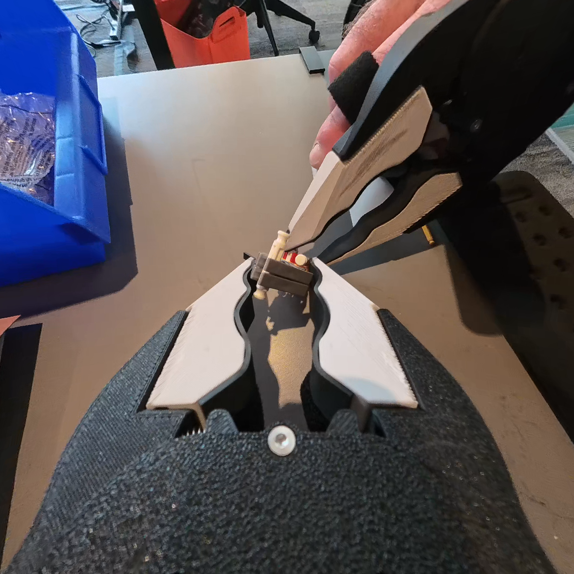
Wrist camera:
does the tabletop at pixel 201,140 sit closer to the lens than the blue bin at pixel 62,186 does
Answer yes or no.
No
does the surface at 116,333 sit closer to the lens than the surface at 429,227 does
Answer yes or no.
Yes
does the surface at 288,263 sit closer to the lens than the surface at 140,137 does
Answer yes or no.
Yes
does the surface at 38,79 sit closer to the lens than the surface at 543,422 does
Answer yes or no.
No
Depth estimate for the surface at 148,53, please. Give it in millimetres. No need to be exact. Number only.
1445
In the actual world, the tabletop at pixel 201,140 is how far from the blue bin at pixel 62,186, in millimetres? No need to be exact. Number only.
131
